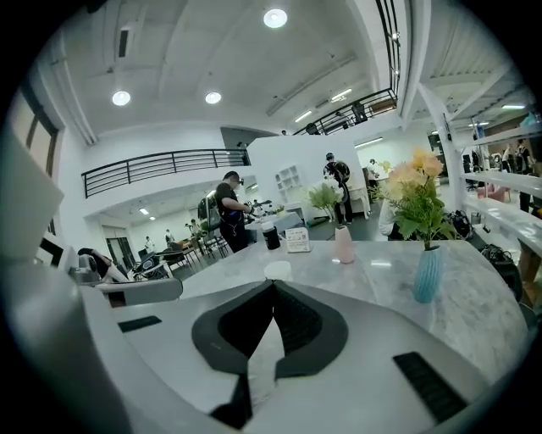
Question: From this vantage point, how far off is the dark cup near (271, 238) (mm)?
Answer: The estimated depth of the dark cup near (271, 238) from the camera is 731 mm.

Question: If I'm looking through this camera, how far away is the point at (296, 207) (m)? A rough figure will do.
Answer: The point at (296, 207) appears at a camera distance of 3.80 m.

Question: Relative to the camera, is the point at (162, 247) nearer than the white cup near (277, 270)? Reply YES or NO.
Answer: NO.

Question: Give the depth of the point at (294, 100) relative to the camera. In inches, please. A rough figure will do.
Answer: The point at (294, 100) is at a depth of 184 in.

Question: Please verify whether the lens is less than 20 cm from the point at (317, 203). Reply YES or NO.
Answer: NO.

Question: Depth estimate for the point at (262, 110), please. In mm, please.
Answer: The range from the camera to the point at (262, 110) is 5211 mm.

